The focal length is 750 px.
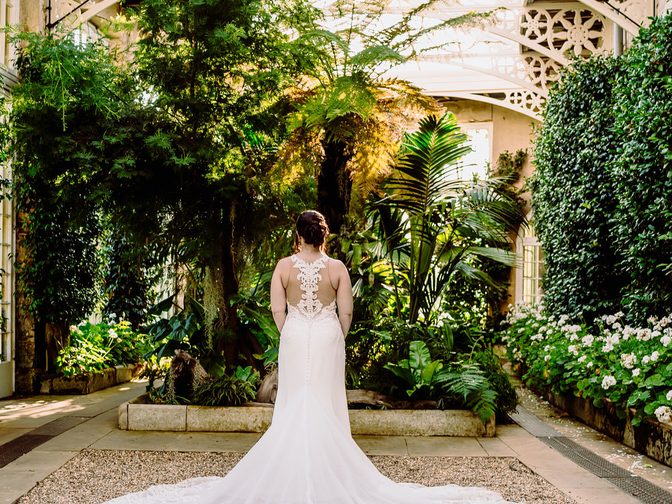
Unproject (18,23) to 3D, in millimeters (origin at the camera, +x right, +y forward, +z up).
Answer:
(-3748, 8877, 2699)

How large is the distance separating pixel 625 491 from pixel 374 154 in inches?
134

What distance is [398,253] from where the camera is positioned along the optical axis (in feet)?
25.2

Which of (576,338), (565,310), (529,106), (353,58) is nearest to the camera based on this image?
(353,58)

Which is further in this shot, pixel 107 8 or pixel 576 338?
pixel 107 8

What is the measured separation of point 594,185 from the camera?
818 centimetres

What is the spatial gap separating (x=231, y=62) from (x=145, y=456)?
3.43 m

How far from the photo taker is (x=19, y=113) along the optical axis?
652 centimetres

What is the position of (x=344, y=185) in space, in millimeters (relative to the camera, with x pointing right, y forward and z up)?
(79, 6751, 598)

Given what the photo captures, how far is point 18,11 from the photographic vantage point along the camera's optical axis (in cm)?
883

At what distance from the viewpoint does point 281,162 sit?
21.4ft

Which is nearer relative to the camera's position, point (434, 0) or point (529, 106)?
point (434, 0)

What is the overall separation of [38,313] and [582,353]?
5815mm

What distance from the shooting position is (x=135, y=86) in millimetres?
6802

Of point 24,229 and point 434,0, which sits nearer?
point 434,0

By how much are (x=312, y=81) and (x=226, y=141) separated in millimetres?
1016

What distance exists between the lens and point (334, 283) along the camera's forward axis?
13.4 ft

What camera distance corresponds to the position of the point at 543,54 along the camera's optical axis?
13035mm

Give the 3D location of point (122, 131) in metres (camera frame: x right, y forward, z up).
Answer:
(-1.79, 6.30, 1.01)

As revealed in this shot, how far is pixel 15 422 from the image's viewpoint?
6515mm

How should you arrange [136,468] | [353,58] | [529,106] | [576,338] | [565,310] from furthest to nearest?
[529,106] > [565,310] > [576,338] > [353,58] > [136,468]

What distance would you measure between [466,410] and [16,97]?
4.77 m

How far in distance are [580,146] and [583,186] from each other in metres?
0.74
